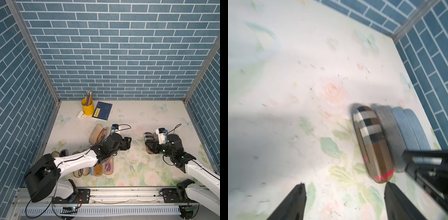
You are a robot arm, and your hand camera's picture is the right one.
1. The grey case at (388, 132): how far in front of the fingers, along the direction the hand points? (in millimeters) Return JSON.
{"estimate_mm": 194}
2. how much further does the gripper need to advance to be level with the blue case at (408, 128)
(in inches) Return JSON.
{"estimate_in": 9.5}
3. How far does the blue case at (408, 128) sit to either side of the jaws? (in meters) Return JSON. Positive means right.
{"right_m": 0.177}
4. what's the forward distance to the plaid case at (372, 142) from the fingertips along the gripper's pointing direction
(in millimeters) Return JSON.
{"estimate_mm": 150}
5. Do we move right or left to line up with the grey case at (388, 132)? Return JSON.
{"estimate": "right"}
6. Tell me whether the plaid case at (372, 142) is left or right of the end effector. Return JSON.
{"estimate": "right"}
